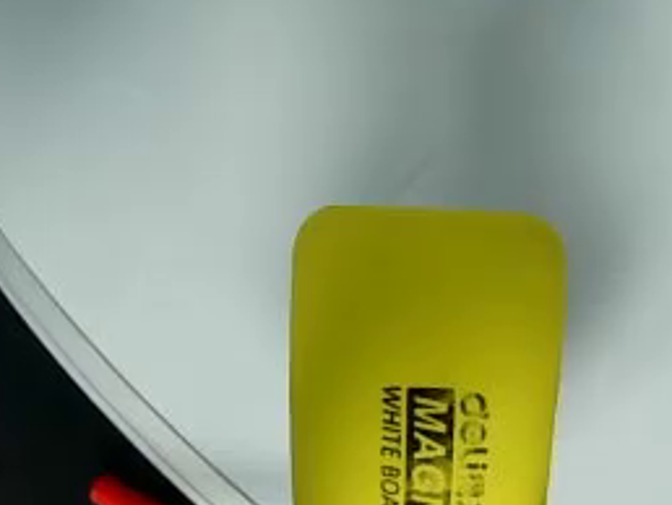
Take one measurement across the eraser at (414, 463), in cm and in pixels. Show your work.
Physical size ≈ 4.3 cm
Edge pixels: (290, 463), (550, 463)
Apparent size = 550 - 290 = 260 px
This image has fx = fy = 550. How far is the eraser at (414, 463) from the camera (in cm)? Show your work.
Depth = focal length × physical size / apparent size = 550 × 4.3 / 260 = 9.1 cm
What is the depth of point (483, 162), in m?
0.173
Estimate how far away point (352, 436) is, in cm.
8.6
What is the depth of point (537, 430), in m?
0.087
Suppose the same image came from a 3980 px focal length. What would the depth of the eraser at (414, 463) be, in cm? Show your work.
Depth = focal length × physical size / apparent size = 3980 × 4.3 / 260 = 65.8 cm
